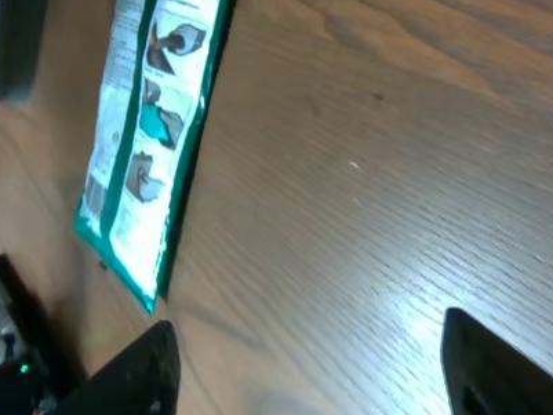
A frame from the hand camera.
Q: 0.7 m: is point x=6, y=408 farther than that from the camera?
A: No.
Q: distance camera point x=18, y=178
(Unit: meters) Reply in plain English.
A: Maybe 0.550 m.
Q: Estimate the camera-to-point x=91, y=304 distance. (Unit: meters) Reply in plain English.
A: Roughly 0.436 m.
